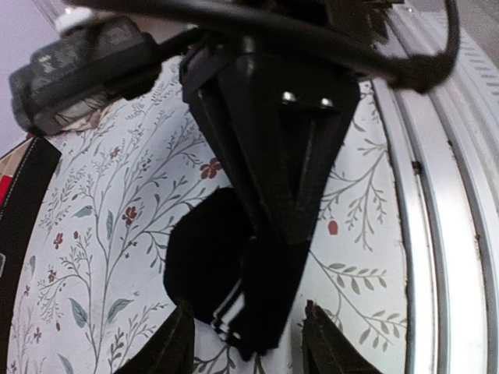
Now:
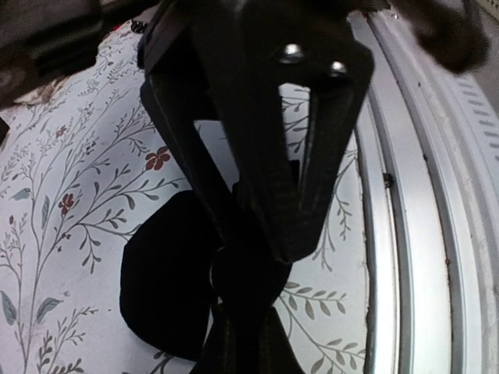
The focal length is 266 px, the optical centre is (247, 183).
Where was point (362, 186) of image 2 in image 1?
[393, 175]
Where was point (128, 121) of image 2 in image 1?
[178, 137]
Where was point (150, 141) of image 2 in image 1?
[202, 154]
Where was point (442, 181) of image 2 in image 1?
[466, 163]
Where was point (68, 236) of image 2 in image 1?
[134, 243]
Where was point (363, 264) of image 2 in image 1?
[399, 243]
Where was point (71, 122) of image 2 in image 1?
[123, 143]
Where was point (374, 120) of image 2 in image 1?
[401, 115]
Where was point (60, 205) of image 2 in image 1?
[124, 217]
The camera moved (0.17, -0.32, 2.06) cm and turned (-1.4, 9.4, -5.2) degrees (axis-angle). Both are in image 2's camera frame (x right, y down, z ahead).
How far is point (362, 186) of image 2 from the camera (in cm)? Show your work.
In image 1: (393, 175)
Lens distortion: too large to triangulate
Depth: about 13.4 cm
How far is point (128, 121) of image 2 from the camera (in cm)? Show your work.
In image 1: (178, 137)
Lens distortion: too large to triangulate
Depth: about 18.6 cm
